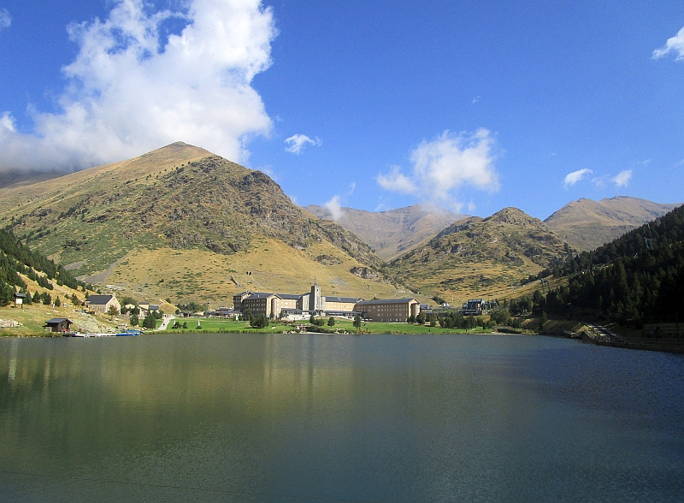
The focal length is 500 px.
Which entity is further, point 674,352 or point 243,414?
point 674,352

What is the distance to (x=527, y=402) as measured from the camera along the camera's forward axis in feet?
102

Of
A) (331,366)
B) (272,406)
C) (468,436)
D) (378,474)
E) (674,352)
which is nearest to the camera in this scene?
(378,474)

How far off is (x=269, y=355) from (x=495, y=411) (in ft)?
107

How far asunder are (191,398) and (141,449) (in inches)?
385

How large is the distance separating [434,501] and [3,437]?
1815cm

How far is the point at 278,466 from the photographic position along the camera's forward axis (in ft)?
60.8

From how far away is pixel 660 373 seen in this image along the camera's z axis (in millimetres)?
43094

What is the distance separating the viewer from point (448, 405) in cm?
2952

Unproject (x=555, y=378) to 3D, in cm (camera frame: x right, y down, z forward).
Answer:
(1770, 1054, 4122)

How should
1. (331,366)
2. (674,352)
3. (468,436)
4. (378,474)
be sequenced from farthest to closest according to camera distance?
(674,352)
(331,366)
(468,436)
(378,474)

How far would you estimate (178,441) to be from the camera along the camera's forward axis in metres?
21.1

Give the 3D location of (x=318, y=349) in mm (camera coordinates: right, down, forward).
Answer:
(-3139, 13068, 66312)

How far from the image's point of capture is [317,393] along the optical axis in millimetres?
32812

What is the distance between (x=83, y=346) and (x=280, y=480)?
5464 cm

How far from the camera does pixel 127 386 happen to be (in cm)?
3316

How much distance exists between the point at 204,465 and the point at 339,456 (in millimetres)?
5156

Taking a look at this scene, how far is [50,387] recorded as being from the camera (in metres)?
32.1

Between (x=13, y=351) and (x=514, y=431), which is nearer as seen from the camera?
(x=514, y=431)

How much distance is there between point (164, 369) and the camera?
4178 cm

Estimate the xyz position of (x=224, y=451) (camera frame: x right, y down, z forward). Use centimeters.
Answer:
(-475, 807, 2008)

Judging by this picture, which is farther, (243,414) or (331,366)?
(331,366)

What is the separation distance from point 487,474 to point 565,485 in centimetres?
266
